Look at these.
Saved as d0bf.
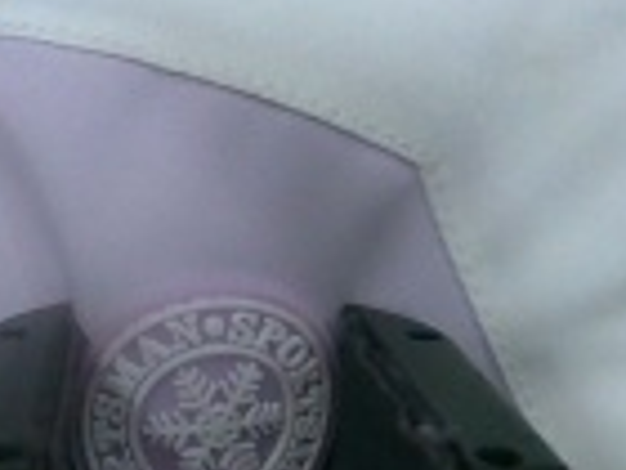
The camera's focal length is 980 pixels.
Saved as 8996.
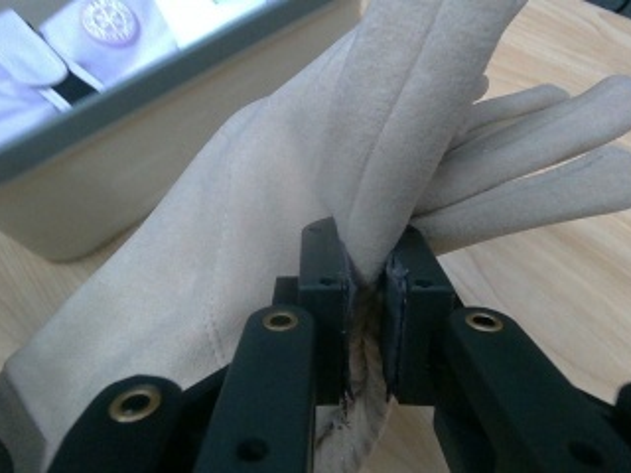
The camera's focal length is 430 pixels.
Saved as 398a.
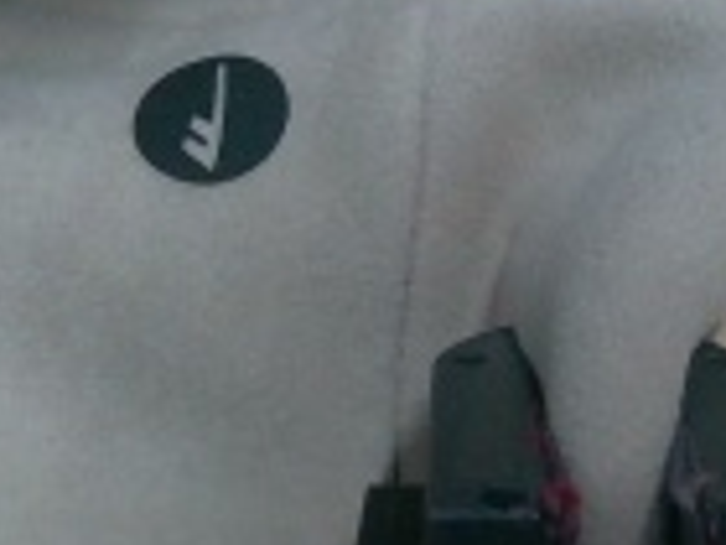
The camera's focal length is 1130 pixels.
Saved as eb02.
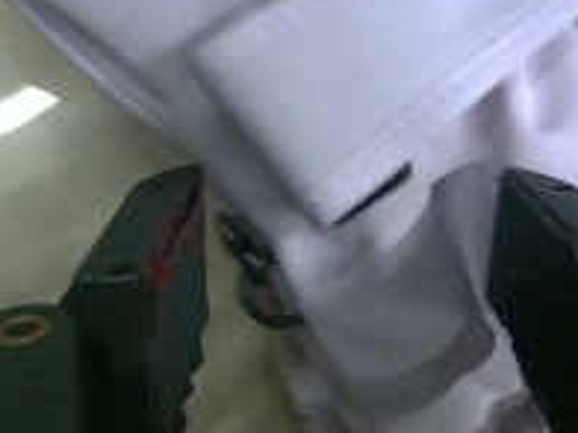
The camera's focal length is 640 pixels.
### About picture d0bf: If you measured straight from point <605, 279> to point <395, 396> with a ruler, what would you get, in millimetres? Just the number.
45

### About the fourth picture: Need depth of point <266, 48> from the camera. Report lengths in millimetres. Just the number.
70

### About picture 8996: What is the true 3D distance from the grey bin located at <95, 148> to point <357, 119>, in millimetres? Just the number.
159

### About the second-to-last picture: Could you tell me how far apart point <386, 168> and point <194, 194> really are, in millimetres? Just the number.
21

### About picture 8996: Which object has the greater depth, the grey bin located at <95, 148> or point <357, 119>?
grey bin located at <95, 148>

